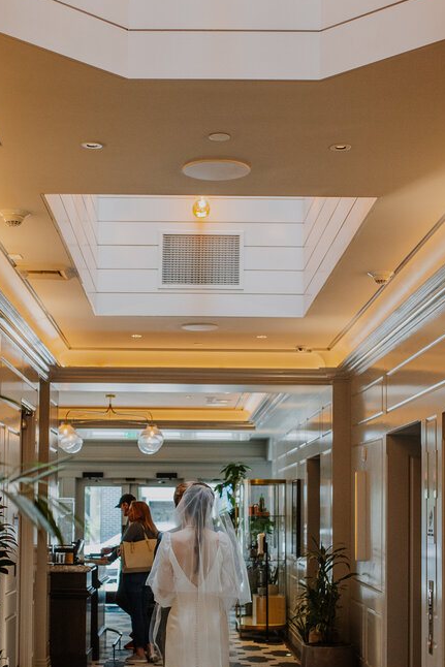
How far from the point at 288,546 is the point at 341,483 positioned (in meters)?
3.64

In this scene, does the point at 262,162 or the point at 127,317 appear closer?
the point at 262,162

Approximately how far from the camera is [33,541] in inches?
331

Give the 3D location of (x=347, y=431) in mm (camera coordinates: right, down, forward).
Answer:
(1195, 938, 9302)

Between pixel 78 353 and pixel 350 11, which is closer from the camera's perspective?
pixel 350 11

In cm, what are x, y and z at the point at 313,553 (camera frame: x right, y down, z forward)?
(93, 225, 979)

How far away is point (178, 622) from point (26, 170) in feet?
8.83

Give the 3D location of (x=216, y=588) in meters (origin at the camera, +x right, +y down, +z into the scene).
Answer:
(-0.03, 1.49, 5.58)

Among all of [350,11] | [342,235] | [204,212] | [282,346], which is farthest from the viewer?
[282,346]

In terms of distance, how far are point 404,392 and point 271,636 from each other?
6621mm

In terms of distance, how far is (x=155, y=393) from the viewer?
572 inches

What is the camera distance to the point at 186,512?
18.9ft

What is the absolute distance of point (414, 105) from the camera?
3890 mm

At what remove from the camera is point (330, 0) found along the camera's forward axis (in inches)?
140

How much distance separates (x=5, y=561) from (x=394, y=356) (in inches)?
150

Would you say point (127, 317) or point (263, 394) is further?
point (263, 394)

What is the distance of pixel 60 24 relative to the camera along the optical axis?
11.2ft

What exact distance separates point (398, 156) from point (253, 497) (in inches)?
450

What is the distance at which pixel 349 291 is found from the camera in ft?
22.9

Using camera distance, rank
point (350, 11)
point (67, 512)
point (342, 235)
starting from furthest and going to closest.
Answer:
point (342, 235)
point (350, 11)
point (67, 512)

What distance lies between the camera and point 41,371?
8680mm

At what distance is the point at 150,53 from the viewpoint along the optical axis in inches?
142

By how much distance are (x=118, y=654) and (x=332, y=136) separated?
817 cm
